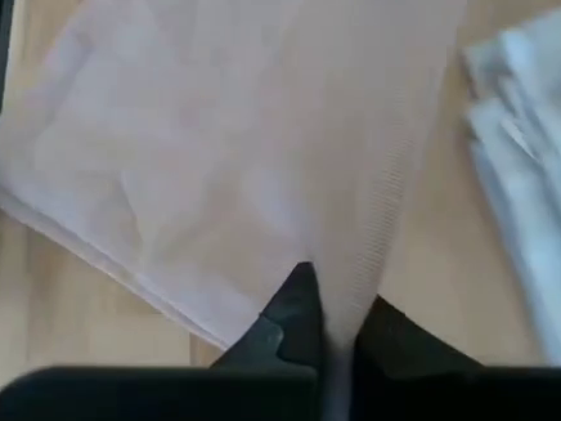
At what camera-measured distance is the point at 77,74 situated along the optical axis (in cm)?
21.2

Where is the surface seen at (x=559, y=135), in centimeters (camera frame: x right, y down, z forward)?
(11.1, -3.0, 16.5)

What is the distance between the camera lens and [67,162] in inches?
7.76

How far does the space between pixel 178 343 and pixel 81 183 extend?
0.087m

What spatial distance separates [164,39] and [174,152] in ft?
0.207

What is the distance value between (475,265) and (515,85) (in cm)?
8.0

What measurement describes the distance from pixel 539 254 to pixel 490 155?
0.044 metres

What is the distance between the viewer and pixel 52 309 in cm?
17.9

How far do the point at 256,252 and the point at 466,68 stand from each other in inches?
4.87

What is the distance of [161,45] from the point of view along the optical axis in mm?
211

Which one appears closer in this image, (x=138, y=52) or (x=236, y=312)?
(x=236, y=312)

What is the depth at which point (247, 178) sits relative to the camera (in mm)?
185

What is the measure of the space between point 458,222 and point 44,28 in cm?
22.9

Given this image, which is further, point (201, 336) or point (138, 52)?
point (138, 52)

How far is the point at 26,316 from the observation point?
0.180 meters

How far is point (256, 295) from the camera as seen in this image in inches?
6.66

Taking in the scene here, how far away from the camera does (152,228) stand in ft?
0.598

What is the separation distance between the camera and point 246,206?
181mm

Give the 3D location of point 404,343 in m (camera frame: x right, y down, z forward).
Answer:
(0.019, 0.021, 0.065)

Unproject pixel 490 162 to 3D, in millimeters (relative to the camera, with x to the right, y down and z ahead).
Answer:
(87, -20, 173)
